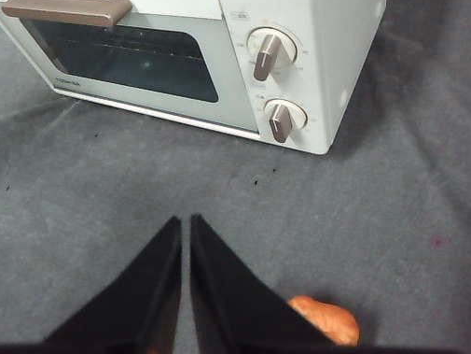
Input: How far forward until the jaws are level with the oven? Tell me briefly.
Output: 22.0 cm ahead.
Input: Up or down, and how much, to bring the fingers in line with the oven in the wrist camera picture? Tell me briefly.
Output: I'd say 3.5 cm up.
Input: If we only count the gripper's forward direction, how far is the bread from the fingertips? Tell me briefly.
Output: 12.4 cm more.
